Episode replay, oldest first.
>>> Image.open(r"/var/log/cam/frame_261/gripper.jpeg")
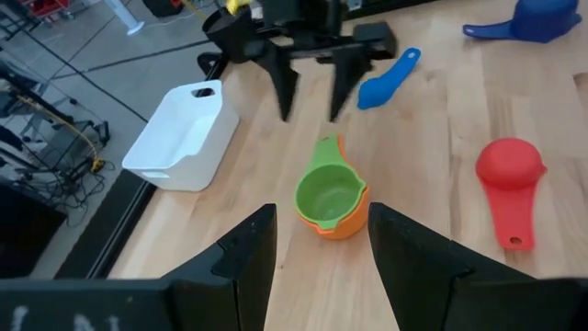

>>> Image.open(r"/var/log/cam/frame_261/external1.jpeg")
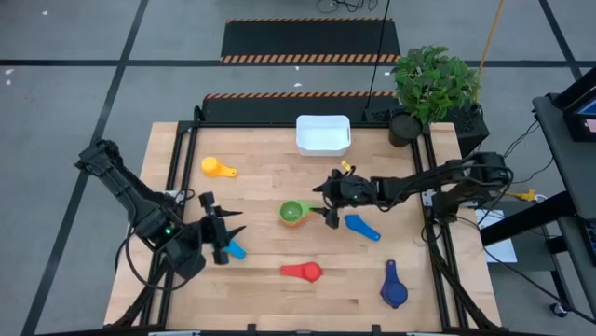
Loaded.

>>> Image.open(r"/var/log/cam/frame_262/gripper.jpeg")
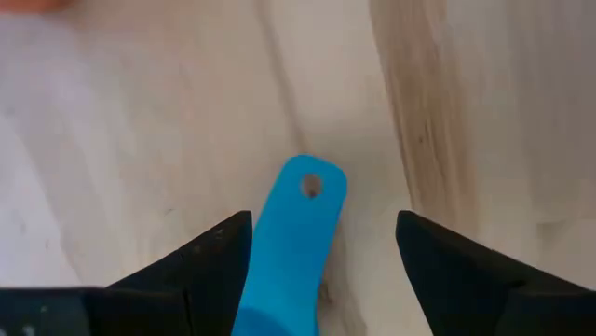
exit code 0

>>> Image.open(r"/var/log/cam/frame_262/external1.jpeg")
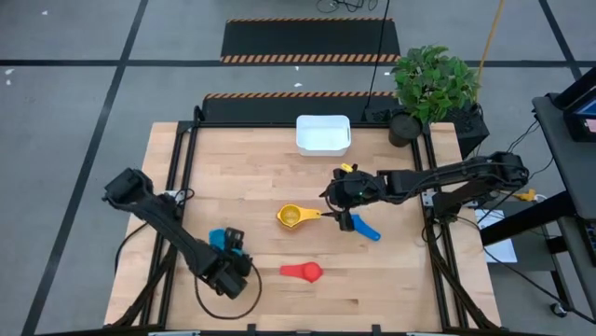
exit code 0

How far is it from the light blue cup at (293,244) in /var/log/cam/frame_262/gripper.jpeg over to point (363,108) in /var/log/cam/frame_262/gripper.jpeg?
It's about 7 cm.

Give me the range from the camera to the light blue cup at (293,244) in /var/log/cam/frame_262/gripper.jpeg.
13 cm, roughly.

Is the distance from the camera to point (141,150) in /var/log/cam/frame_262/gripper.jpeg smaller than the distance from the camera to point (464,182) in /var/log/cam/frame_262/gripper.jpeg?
No

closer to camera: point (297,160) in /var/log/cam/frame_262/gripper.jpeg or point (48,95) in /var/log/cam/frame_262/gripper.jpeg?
Point (297,160) in /var/log/cam/frame_262/gripper.jpeg is nearer the lens.

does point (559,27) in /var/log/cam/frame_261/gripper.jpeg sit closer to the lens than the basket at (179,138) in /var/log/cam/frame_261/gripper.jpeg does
Yes

